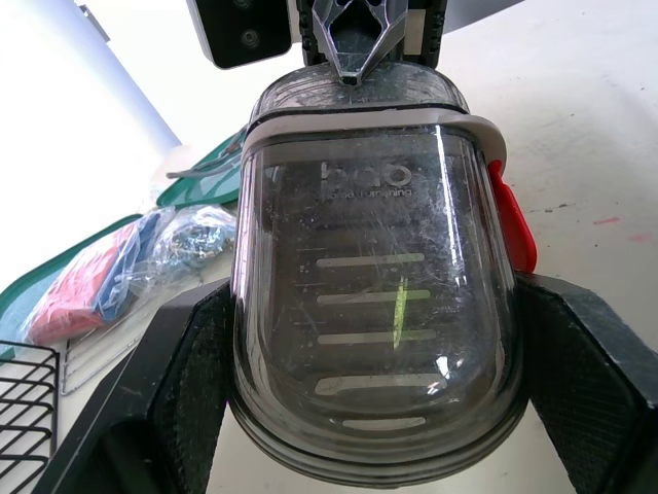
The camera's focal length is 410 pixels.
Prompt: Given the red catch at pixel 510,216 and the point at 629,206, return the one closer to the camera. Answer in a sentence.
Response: From the camera's viewpoint, the closer of the red catch at pixel 510,216 and the point at 629,206 is the red catch at pixel 510,216.

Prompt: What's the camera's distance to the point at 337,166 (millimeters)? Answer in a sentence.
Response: Along the camera's viewing axis, the point at 337,166 is 94 mm out.

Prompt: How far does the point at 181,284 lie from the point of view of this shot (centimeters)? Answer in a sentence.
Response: The distance from the camera to the point at 181,284 is 40.8 cm.

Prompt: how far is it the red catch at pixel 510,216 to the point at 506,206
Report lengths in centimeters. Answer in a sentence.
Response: The 3D distance between the red catch at pixel 510,216 and the point at 506,206 comes to 0.3 cm.

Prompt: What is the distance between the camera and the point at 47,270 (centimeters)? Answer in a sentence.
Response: Seen from the camera, the point at 47,270 lies at a depth of 62.9 cm.

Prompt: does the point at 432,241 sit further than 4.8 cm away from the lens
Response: Yes

